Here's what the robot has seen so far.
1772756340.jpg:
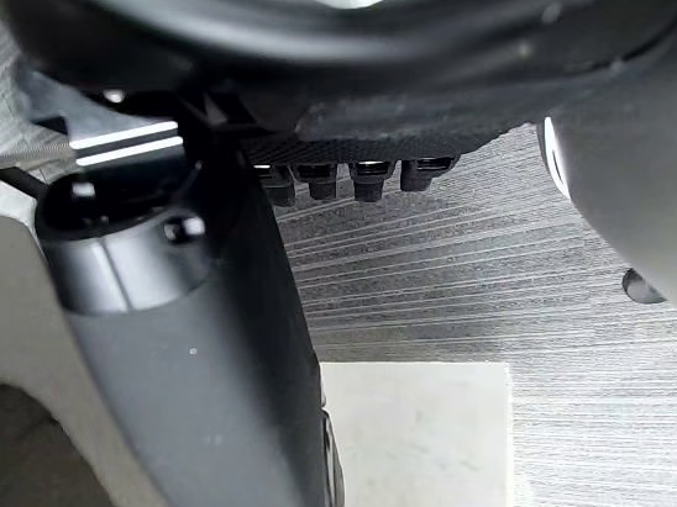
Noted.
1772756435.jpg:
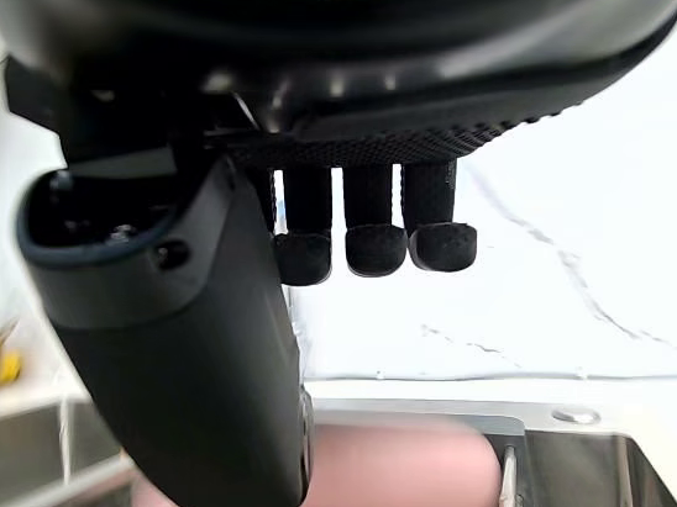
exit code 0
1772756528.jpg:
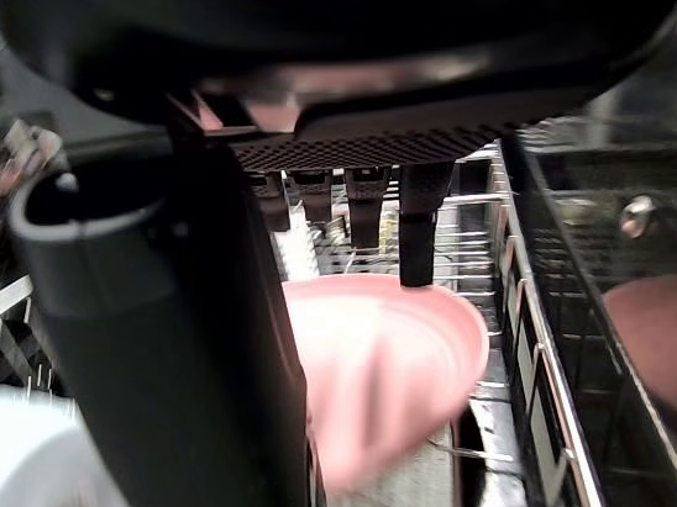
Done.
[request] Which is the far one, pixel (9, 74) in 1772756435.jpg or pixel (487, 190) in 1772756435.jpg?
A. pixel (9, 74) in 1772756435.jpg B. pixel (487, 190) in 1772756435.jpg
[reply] B
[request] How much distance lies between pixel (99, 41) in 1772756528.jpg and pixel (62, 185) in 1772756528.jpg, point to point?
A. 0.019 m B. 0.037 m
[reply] A
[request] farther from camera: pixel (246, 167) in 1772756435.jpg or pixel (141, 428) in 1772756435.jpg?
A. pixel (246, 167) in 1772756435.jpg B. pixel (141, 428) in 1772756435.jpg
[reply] A
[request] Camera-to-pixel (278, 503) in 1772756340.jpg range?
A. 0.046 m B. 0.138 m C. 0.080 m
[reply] C
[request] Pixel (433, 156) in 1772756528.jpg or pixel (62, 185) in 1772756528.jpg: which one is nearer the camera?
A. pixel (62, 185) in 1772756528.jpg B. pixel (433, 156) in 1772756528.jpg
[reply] A
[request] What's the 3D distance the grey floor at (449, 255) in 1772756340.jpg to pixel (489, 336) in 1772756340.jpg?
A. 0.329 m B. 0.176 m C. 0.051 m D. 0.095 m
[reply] B
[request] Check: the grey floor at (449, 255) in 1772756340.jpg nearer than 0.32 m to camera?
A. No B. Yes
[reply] A
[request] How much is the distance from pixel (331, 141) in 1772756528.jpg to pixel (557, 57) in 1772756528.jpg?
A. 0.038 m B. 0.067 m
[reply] A
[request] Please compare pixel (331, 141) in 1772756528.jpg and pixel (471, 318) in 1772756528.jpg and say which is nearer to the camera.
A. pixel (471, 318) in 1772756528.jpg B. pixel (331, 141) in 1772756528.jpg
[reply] B
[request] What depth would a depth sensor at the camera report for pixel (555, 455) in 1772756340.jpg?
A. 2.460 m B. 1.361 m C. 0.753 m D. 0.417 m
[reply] C
